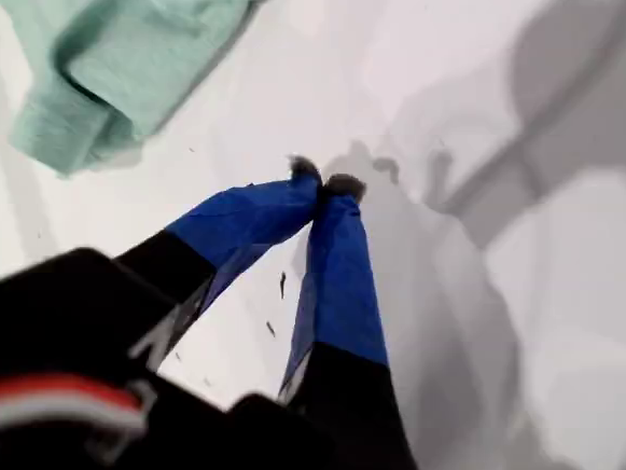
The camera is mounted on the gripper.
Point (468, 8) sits 0.177m from the camera.
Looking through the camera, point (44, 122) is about 0.253m away.
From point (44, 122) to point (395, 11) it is 0.170m.
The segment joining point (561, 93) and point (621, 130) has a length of 0.020m.
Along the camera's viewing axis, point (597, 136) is 0.158m out.
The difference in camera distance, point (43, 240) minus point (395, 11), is 0.148m.
